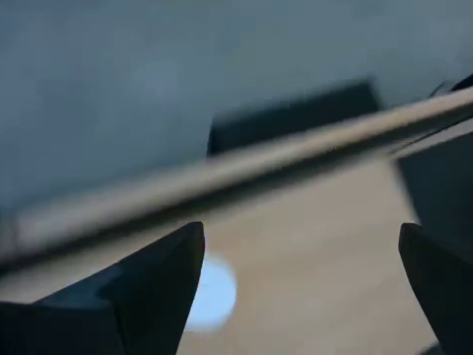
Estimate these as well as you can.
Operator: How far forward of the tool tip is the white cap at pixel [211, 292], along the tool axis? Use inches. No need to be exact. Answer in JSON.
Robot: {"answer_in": 3}
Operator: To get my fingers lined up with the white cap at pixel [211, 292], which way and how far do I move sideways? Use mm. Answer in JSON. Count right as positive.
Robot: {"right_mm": -53}
